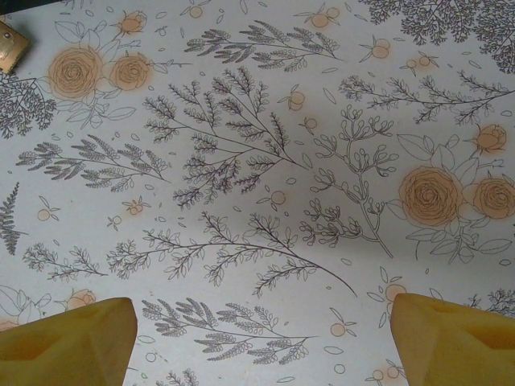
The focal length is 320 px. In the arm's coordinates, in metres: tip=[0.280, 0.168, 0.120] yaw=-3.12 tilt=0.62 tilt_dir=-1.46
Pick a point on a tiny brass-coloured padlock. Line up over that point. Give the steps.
Tiny brass-coloured padlock: at (13, 43)
Spot straight below the gripper: (273, 279)
Error right in the picture: about -0.176 m
Error up in the picture: about 0.162 m
Picture right, in the arm's axes = (cos(yaw), sin(yaw)) = (cos(-3.12), sin(-3.12)) = (-1.000, -0.022)
Picture up, in the arm's axes = (-sin(yaw), cos(yaw)) = (0.022, -1.000)
Move = error right * picture right + error up * picture up = -0.176 * (-1.000, -0.022) + 0.162 * (0.022, -1.000) = (0.180, -0.158) m
New position = tip + move = (0.280, 0.168) + (0.180, -0.158) = (0.460, 0.010) m
Distance to move = sqrt(0.180^2 + (-0.158)^2) = 0.240 m
Already lined up (within 0.02 m)? 0.240 >= 0.02, so no
